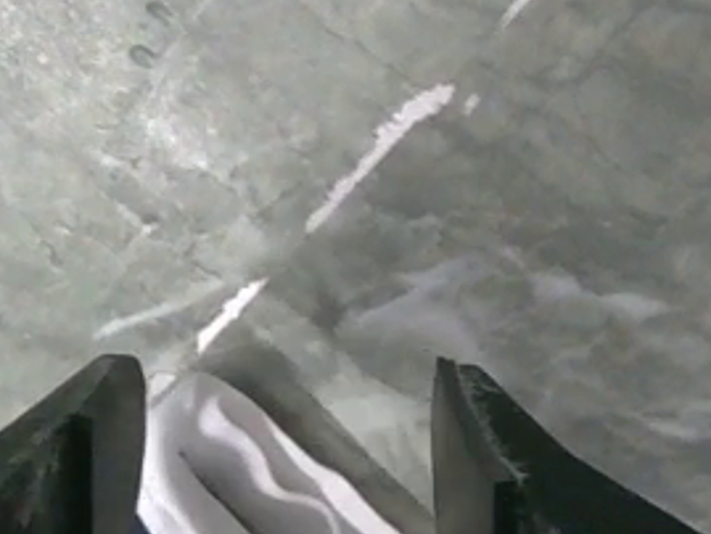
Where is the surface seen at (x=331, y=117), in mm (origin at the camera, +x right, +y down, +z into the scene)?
(-3, -21, 163)

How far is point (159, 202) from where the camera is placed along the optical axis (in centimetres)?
17.3

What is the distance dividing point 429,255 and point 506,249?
11 millimetres

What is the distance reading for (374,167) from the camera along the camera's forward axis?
0.540 feet

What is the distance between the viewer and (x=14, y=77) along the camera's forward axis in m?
0.170

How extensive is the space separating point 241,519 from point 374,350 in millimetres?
34

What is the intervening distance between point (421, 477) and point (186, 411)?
0.038 m

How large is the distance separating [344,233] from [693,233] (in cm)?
4.9

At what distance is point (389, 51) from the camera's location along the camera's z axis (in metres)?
0.158

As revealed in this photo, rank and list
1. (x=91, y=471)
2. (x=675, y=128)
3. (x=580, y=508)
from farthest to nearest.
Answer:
(x=675, y=128)
(x=91, y=471)
(x=580, y=508)

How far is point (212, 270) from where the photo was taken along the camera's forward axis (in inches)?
6.92

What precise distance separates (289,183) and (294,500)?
50 millimetres

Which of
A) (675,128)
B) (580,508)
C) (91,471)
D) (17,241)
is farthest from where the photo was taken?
(17,241)

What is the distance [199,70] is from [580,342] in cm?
6.8

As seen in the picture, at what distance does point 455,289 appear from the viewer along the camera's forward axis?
169 mm

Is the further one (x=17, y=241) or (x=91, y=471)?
(x=17, y=241)

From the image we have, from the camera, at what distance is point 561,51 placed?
15.3 centimetres

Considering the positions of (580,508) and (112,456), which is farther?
(112,456)

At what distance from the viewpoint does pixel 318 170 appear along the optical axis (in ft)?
0.546

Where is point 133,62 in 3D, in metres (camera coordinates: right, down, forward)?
(-0.032, -0.030, 0.166)

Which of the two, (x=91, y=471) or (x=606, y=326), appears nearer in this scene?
(x=91, y=471)

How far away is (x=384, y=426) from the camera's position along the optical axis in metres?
0.180

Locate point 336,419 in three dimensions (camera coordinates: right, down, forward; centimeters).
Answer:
(-0.3, 2.4, 18.1)
